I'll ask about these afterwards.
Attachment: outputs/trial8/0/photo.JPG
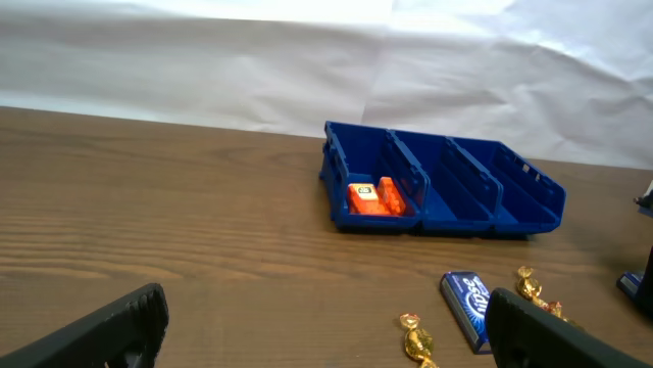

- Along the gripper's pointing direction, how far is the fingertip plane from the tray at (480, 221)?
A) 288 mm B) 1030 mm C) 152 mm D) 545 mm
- A)
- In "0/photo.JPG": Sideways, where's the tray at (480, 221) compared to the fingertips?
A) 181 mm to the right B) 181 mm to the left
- A)
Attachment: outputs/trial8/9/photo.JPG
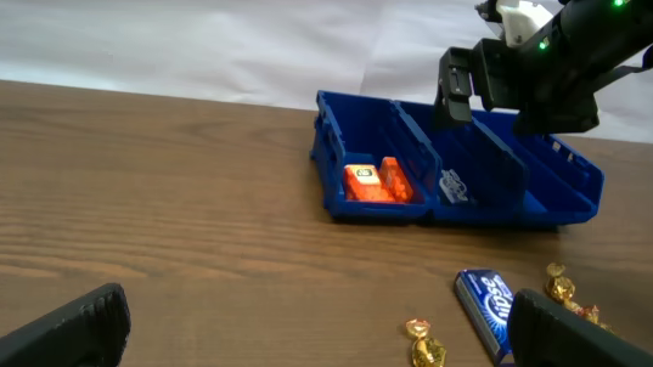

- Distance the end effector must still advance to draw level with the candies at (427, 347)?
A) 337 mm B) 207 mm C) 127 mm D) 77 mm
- C)
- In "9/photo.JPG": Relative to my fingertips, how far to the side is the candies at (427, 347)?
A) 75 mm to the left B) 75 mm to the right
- B)
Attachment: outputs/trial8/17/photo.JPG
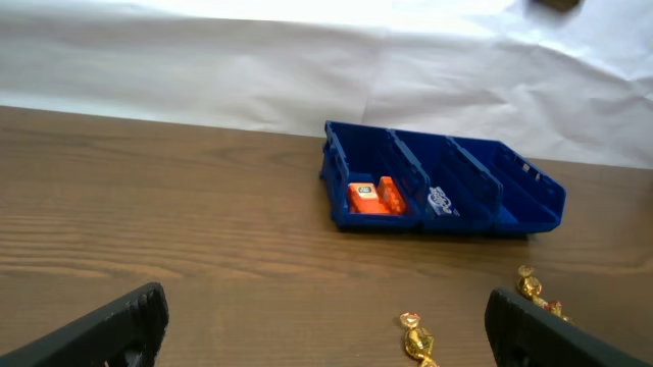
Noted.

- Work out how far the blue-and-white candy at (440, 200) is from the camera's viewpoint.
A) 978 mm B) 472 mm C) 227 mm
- B)
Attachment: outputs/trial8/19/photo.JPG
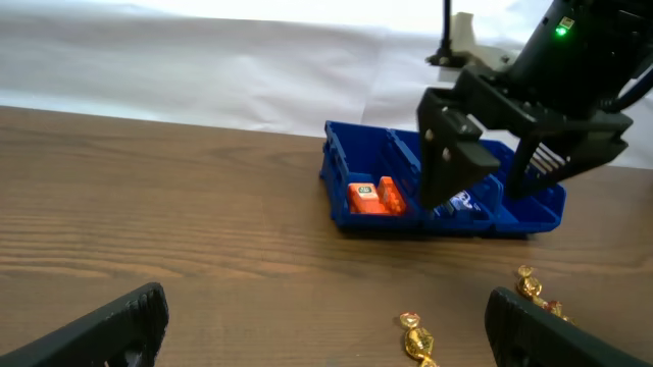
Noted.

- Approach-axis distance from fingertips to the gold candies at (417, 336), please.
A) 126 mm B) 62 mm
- A)
